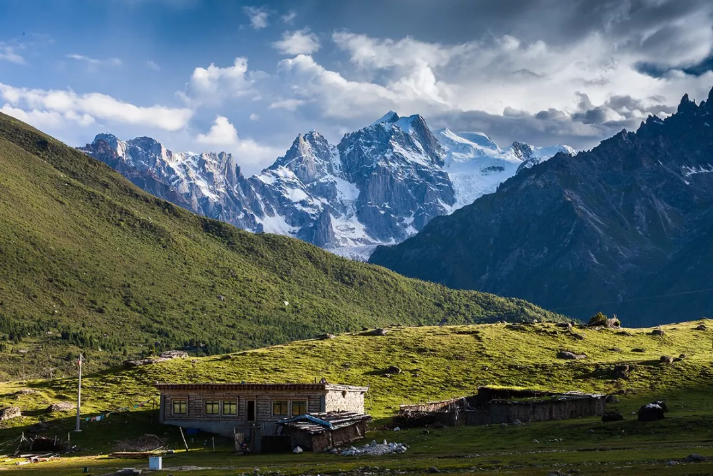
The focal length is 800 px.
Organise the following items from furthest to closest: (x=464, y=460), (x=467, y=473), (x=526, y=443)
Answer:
(x=526, y=443), (x=464, y=460), (x=467, y=473)

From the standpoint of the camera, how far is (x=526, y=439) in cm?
6638

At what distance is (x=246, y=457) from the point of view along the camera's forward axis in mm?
68750

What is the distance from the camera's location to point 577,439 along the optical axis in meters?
63.3

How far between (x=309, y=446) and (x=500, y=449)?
766 inches

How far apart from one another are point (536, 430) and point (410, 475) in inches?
993

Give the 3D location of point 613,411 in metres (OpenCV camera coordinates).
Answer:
(23.17, 15.61, 72.38)

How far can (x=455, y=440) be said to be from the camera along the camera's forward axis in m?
69.4

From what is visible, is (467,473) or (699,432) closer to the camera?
(467,473)

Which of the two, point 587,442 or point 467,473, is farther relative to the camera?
point 587,442

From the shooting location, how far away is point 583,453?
52.8 meters

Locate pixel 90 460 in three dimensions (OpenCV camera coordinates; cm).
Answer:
(-2375, 1986, 7181)

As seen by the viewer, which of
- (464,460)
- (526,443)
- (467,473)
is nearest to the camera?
(467,473)

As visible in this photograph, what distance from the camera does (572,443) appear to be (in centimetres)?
6116

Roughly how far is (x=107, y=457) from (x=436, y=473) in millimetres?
38720

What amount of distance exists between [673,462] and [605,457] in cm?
572

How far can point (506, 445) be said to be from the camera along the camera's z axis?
2514 inches

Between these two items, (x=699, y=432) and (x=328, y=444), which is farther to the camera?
(x=328, y=444)

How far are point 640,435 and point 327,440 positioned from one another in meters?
27.2

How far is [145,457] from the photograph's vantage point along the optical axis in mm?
73375

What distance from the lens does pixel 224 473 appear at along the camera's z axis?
5322 centimetres

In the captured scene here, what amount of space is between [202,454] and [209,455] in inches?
90.4

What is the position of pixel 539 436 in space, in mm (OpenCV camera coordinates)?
(15196, 16515, 66875)
